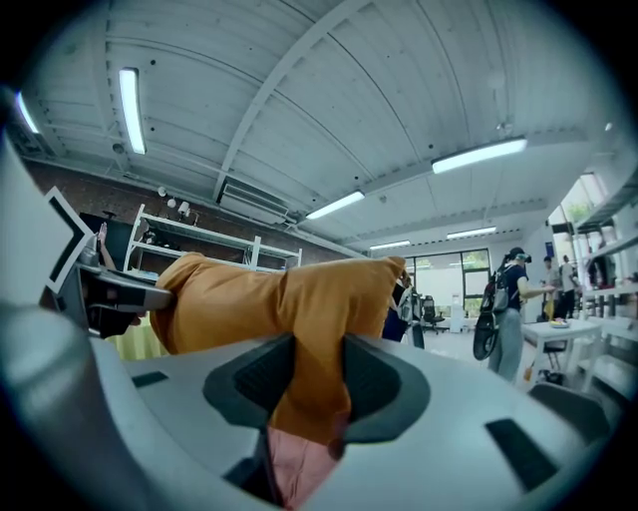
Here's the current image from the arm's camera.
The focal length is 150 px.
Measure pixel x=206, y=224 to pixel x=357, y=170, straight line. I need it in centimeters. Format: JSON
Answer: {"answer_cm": 285.5}
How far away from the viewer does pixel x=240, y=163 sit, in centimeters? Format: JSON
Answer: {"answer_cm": 190.1}
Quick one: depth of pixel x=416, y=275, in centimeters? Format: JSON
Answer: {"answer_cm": 434.1}
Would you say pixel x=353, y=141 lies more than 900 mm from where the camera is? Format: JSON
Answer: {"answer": true}
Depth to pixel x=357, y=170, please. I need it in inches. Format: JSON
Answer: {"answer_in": 78.8}
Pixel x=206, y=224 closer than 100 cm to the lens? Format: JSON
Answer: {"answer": false}
